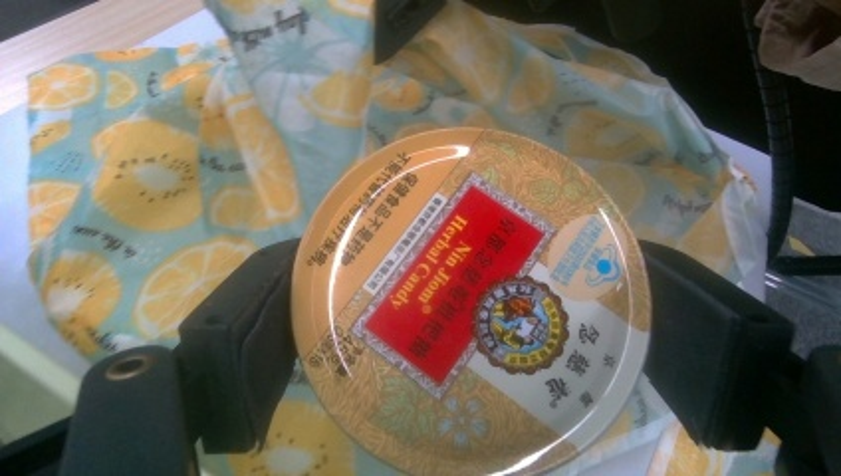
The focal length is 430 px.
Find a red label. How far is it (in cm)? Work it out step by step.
Pixel: (477, 252)
Edges: (402, 356), (505, 208)
Apparent size = √((505 - 402)² + (356 - 208)²) = 180 px
Physical size ≈ 3.0 cm
Distance from the camera = focal length × physical size / apparent size = 430 × 3.0 / 180 = 7.2 cm
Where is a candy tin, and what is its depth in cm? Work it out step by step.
Pixel: (471, 308)
Edges: (292, 301), (649, 301)
Apparent size = 649 - 292 = 357 px
Physical size ≈ 5.9 cm
Distance from the camera = focal length × physical size / apparent size = 430 × 5.9 / 357 = 7.1 cm
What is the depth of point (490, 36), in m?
0.179
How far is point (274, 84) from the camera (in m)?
0.188
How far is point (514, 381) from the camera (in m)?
0.067
